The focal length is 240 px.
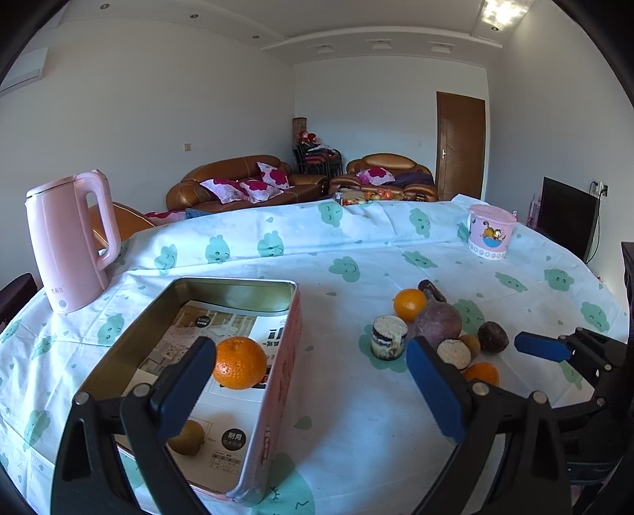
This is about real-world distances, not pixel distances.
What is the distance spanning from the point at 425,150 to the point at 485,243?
392.1 centimetres

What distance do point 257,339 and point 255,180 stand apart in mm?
2636

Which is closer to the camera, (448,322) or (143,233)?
(448,322)

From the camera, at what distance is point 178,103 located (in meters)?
1.882

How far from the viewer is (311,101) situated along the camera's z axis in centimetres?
367.9

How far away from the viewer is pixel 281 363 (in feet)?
0.529

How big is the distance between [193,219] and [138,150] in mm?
2178

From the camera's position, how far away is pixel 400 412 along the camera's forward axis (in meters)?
0.153

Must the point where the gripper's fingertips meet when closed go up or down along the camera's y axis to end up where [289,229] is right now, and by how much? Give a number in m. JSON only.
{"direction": "up", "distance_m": 0.106}

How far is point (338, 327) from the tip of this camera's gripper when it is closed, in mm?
121

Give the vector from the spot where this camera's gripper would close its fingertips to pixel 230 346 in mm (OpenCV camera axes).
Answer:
(-62, 24, 45)

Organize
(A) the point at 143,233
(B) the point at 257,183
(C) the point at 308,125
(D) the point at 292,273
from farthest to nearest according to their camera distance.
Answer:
(C) the point at 308,125
(B) the point at 257,183
(A) the point at 143,233
(D) the point at 292,273

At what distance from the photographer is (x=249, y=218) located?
0.413 m

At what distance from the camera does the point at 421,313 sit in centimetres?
20.2

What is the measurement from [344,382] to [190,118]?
2.992m

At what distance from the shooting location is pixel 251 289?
0.253m

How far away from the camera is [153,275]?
1.150 ft

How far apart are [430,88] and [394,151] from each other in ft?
4.591

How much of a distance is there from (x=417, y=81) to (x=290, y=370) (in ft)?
14.991

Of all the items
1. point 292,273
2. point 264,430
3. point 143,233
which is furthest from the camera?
point 143,233

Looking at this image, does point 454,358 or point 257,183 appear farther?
point 257,183

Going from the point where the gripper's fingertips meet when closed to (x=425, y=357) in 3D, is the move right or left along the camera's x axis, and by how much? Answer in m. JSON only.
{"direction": "right", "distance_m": 0.047}

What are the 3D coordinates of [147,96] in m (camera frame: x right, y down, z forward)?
(-1.615, -1.732, 1.516)

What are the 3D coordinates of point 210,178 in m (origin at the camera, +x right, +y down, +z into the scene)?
(-1.068, -0.994, 2.312)

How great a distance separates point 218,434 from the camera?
140mm

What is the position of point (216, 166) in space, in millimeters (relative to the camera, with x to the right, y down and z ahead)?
(-1072, -1187, 2436)
